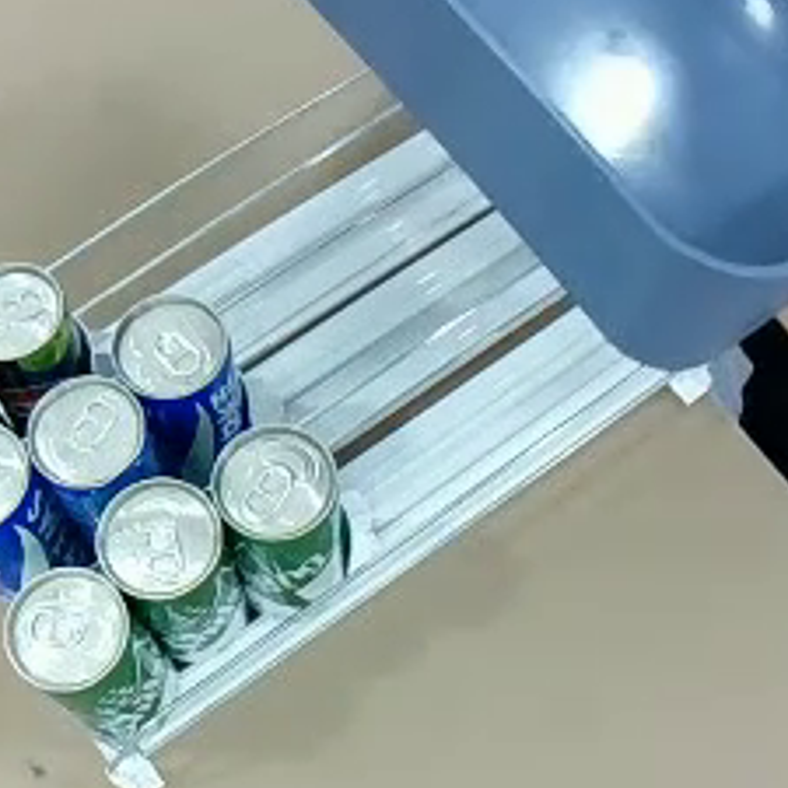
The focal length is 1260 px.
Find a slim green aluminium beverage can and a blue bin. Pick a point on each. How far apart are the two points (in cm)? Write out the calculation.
Slim green aluminium beverage can: at (274, 488), depth ≈ 51.7 cm
Blue bin: at (663, 8), depth ≈ 50.5 cm
Offset in the image plane ≈ 26.7 cm
Depth offset = 51.7 - 50.5 = 1.2 cm
Distance = sqrt(offset in the image plane^2 + depth offset^2) = sqrt(26.7^2 + 1.2^2) = 26.7 cm
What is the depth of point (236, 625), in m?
0.610
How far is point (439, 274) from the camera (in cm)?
70.0
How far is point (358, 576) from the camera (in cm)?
64.1
